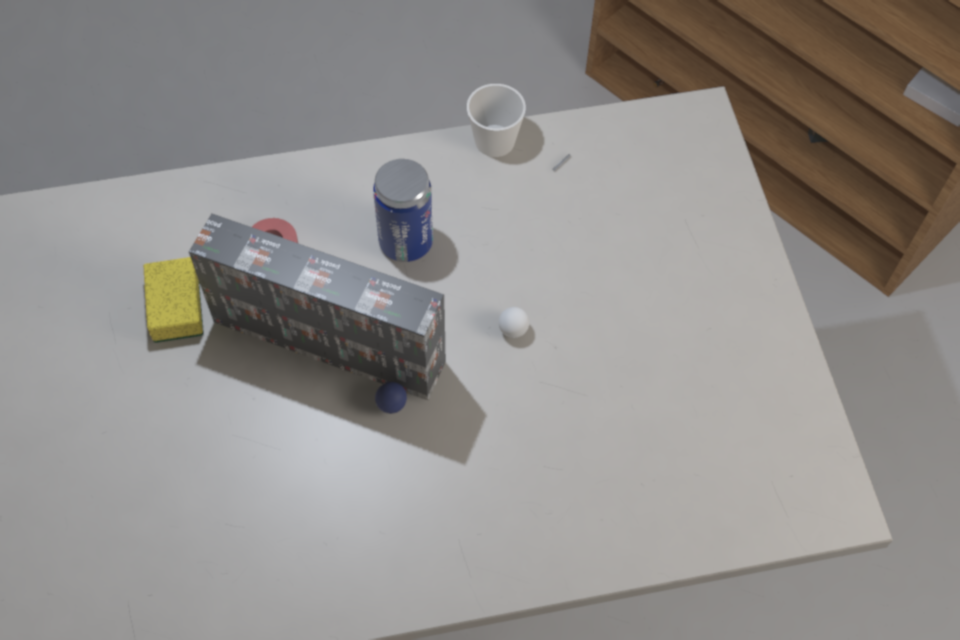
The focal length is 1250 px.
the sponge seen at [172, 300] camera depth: 1.61 m
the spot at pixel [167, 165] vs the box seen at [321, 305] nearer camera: The box seen at [321, 305]
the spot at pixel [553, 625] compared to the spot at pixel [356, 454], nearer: The spot at pixel [356, 454]
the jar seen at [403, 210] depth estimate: 1.57 m
